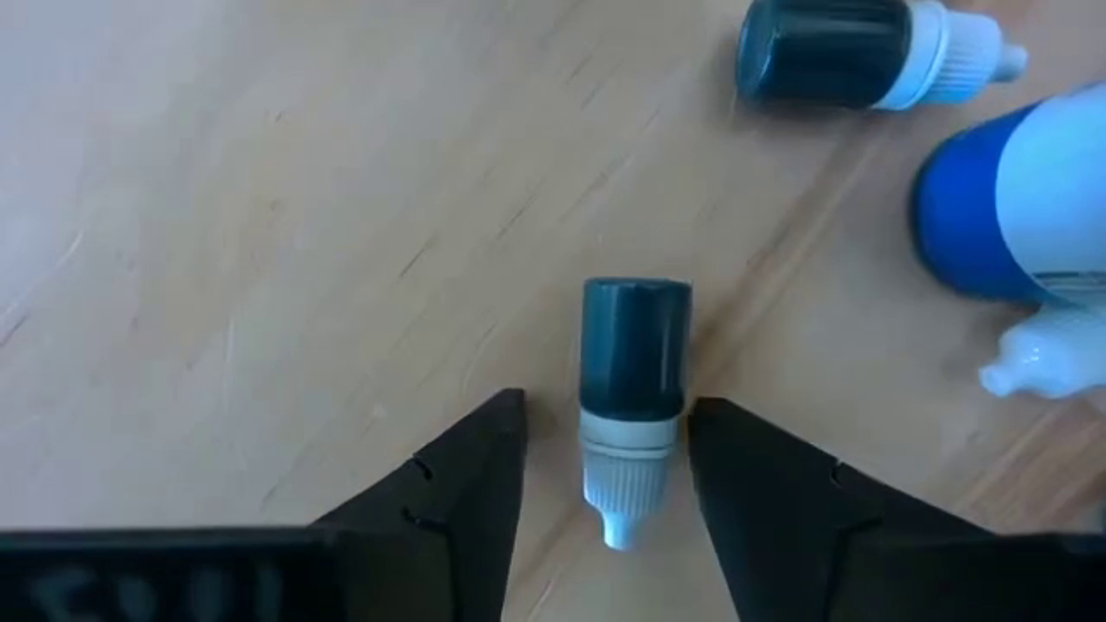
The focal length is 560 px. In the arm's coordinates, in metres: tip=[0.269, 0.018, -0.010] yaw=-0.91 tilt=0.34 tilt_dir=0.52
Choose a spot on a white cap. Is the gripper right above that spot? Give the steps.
White cap: at (626, 476)
Going straight down, the gripper lands at: (609, 414)
Gap right in the picture ≈ 0.001 m
Gap up in the picture ≈ -0.007 m
Picture right, in the arm's axes = (cos(yaw), sin(yaw)) = (cos(-0.91), sin(-0.91)) = (0.614, -0.790)
Picture up, in the arm's axes = (-sin(yaw), cos(yaw)) = (0.790, 0.614)
Move = gap right * picture right + gap up * picture up = 0.001 * (0.614, -0.790) + (-0.007) * (0.790, 0.614) = (-0.005, -0.005) m
New position = tip + move = (0.269, 0.018) + (-0.005, -0.005) = (0.264, 0.013) m
Length of the move = sqrt((-0.005)^2 + (-0.005)^2) = 0.007 m
Lined up (within 0.02 m)? 0.007 < 0.02, so yes
